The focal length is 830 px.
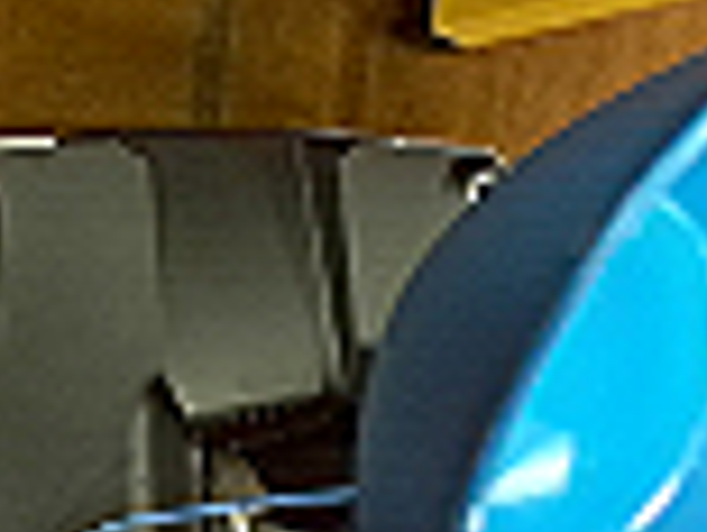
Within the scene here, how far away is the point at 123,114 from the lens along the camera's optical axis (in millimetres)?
925

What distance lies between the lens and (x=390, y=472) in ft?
0.418

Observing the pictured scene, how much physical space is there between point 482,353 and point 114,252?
547 millimetres

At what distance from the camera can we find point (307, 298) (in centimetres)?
77.5

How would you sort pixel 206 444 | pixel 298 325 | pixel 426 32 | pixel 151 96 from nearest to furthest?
pixel 206 444, pixel 298 325, pixel 151 96, pixel 426 32

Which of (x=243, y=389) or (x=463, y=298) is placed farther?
(x=243, y=389)

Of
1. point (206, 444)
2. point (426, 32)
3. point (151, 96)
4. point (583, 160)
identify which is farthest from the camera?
point (426, 32)

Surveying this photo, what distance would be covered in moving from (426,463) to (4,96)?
83.6cm

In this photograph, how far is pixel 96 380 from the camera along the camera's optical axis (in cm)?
61.4

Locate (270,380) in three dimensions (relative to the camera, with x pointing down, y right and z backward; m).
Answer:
(0.102, -0.075, -0.744)

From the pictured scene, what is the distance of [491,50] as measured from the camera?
1288 mm

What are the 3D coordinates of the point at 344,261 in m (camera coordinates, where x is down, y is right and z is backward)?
(-0.005, -0.011, -0.769)

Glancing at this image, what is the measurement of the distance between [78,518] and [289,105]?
62.4 cm

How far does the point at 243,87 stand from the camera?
1.022 metres

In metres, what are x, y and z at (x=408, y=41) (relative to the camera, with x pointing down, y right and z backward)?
(-0.318, 0.075, -1.186)

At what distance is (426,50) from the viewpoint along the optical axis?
1206 millimetres

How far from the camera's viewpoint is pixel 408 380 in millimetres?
129

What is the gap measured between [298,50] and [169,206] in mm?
444

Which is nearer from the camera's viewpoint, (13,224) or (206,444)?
(13,224)

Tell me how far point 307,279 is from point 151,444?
0.220 metres

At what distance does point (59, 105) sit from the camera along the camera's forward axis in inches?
34.43

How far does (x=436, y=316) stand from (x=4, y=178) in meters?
0.526
